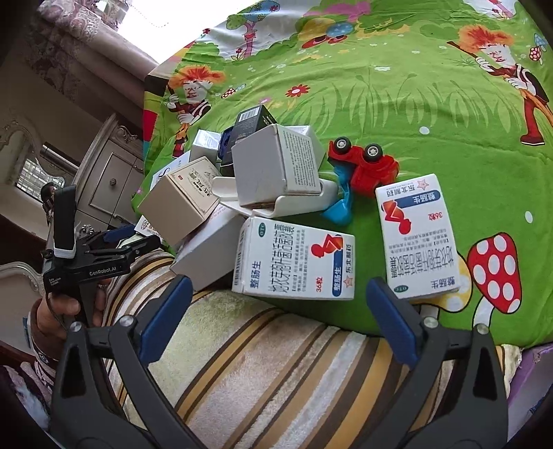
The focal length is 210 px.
the white medicine box near <275, 162> vs the red toy car farther: The red toy car
the white medicine box near <275, 162> physical width: 5.4 cm
Euclidean distance the red toy car near <377, 169> to the white medicine box near <275, 162>: 7.2 cm
